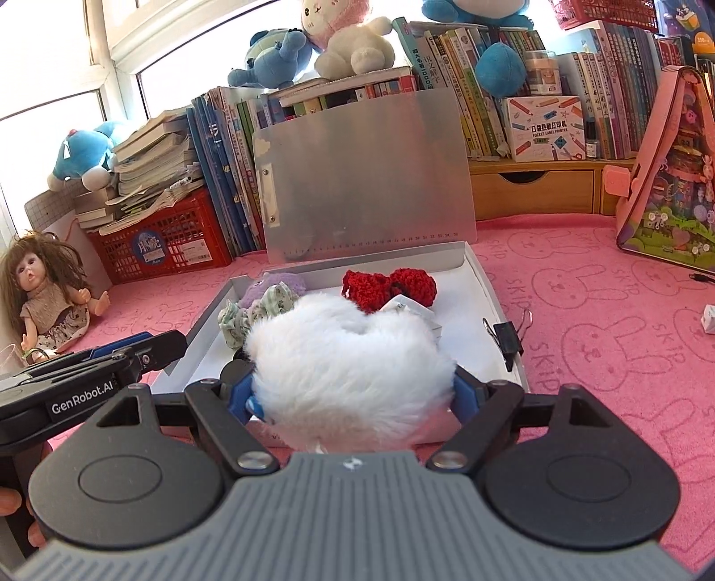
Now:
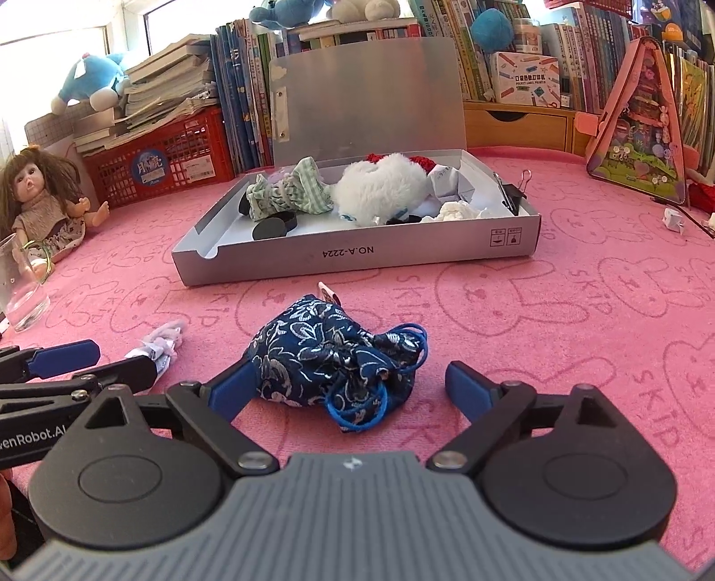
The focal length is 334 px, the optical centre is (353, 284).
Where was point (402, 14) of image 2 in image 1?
[397, 61]
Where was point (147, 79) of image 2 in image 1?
[134, 158]
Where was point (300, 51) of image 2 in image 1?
[284, 119]
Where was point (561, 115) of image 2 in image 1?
[587, 169]
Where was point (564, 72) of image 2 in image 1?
[589, 114]
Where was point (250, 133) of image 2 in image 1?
[242, 215]
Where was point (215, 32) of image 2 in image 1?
[191, 105]
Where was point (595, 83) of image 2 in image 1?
[624, 120]
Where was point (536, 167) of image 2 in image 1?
[558, 242]
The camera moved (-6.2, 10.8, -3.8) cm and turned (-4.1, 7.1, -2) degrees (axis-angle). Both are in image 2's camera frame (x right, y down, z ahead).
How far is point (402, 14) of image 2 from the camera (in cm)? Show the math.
Same point in image 1: (397, 61)
Lens distortion: too large to triangulate
Estimated depth ≈ 47.1 cm
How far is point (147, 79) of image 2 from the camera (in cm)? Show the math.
Same point in image 1: (134, 158)
Lens distortion: too large to triangulate
Estimated depth ≈ 45.3 cm
